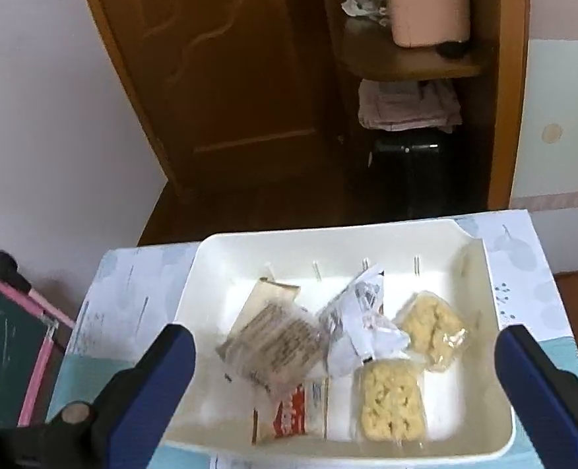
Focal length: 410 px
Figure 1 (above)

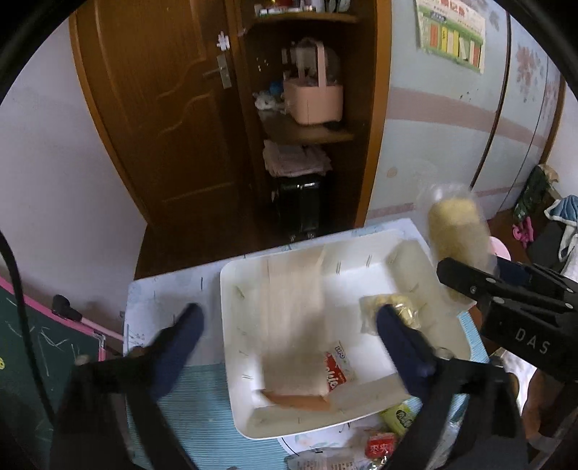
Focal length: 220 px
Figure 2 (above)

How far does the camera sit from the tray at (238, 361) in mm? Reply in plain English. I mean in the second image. From where the picture was taken, the tray at (238, 361) is about 263 millimetres away.
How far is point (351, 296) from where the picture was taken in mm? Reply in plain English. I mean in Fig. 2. The distance between the camera and point (351, 296) comes out to 363 millimetres.
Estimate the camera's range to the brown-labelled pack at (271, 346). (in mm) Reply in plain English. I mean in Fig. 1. The image puts the brown-labelled pack at (271, 346) at a depth of 395 millimetres.
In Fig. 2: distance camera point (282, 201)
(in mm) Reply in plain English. Point (282, 201) is at a depth of 1074 millimetres.
